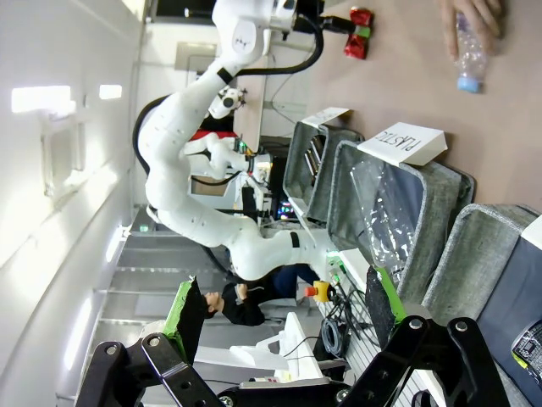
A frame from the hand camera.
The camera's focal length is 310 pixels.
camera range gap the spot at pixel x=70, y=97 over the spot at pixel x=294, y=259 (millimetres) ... 1666
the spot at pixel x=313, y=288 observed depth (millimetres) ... 1136
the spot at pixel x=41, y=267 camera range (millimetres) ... 2082
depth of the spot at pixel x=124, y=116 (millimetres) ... 4485
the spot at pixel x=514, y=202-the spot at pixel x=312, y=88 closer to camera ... spot at pixel x=514, y=202
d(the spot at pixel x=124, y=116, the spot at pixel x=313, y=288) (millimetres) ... 4577
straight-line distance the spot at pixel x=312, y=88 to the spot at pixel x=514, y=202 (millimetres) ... 811
